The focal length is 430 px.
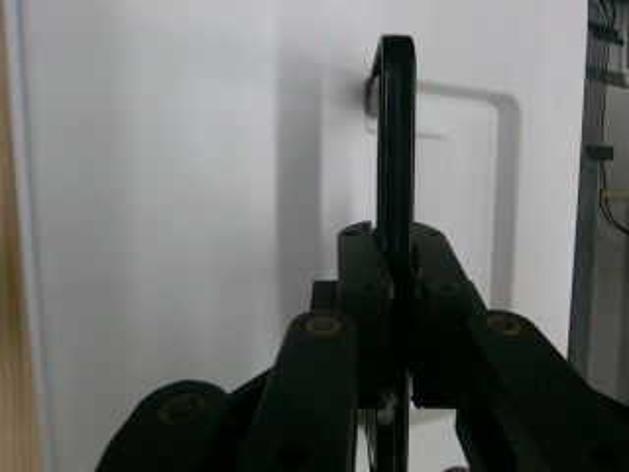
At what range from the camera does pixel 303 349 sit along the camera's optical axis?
0.221 feet

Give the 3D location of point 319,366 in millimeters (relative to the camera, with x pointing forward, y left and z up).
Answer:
(63, -1, -19)

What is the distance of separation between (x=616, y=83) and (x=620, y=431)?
5.293ft

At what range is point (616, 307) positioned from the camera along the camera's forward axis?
1.350m

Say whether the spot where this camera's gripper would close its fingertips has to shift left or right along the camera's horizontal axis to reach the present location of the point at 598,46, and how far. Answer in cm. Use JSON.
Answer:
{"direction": "right", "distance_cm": 85.3}

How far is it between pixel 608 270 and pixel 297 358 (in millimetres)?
1587

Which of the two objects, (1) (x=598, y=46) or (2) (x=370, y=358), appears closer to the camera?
(2) (x=370, y=358)

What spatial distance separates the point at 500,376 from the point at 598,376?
165.6 centimetres

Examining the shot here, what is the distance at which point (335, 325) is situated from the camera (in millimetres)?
73

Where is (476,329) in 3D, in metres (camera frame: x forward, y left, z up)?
(0.070, -0.027, -0.016)

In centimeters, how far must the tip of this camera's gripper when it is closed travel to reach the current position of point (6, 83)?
26.5

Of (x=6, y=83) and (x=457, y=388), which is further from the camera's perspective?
(x=6, y=83)

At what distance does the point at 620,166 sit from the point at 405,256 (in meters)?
1.573

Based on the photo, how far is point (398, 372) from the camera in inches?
3.41

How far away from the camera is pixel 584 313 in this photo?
4.252 feet

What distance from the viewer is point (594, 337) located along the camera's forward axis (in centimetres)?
132.4

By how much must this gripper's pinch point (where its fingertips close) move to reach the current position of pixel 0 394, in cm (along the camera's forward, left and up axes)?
(16.0, 20.5, -8.8)

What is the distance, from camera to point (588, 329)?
131.1cm

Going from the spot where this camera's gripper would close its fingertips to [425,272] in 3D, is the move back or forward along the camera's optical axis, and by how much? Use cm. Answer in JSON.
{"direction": "back", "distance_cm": 2.8}

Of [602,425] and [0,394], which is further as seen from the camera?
[0,394]

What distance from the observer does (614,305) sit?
4.408ft

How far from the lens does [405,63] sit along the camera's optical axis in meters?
0.086

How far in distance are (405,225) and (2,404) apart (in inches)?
11.54

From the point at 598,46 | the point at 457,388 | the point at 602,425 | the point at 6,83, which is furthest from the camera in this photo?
the point at 598,46

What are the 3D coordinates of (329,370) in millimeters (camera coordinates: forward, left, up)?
(62, -2, -20)

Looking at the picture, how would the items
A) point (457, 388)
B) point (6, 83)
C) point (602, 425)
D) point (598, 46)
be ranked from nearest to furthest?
1. point (602, 425)
2. point (457, 388)
3. point (6, 83)
4. point (598, 46)
